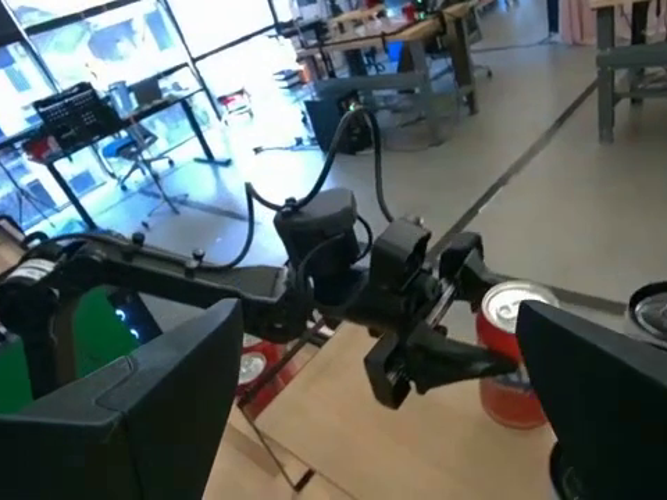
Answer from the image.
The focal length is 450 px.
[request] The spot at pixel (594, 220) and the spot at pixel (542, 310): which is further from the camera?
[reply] spot at pixel (594, 220)
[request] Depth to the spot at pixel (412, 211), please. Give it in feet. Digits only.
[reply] 9.0
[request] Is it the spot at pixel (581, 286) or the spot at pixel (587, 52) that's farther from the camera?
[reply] spot at pixel (587, 52)
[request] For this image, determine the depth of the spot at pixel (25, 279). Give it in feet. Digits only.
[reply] 1.4
